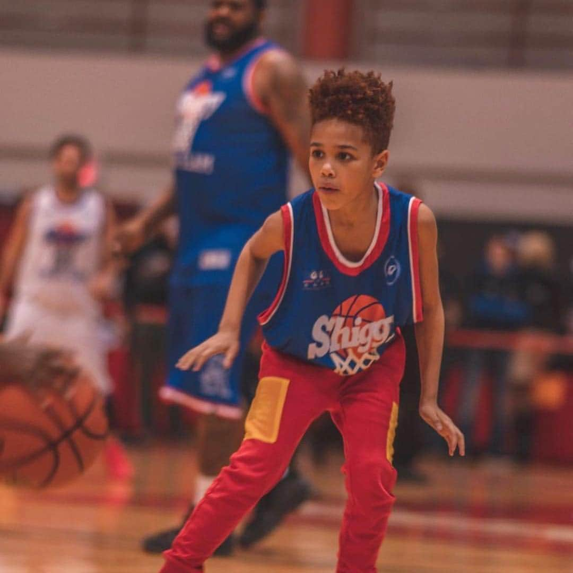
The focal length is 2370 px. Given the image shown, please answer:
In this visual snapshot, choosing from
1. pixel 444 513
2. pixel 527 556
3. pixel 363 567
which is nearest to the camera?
pixel 363 567

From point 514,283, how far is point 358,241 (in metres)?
12.9

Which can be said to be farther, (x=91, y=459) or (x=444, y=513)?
(x=444, y=513)

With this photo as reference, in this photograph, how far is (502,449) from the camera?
63.2 feet

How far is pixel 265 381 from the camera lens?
6.43 meters

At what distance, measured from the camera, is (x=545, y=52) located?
23.8 meters

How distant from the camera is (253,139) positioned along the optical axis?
29.3 ft

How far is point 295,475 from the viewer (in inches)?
371

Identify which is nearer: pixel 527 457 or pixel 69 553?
pixel 69 553

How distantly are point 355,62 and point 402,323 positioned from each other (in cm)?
1629

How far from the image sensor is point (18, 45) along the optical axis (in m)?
24.1

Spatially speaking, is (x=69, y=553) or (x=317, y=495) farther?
(x=317, y=495)

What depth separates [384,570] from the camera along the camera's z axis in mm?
8406

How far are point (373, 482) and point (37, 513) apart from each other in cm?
456

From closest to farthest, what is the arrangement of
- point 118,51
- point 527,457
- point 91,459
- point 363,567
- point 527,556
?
point 363,567 < point 91,459 < point 527,556 < point 527,457 < point 118,51

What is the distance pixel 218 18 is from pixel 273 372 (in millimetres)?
2769

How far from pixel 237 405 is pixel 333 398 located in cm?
218

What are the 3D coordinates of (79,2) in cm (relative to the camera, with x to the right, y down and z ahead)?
(-217, -298, 2478)

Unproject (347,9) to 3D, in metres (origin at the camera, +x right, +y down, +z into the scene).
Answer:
(0.58, -2.63, 22.42)

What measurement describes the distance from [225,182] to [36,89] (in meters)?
13.7

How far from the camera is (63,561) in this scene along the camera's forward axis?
26.6 feet

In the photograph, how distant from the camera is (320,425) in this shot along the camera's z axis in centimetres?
1706

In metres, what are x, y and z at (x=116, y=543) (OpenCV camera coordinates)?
(-0.64, 0.97, 8.93)
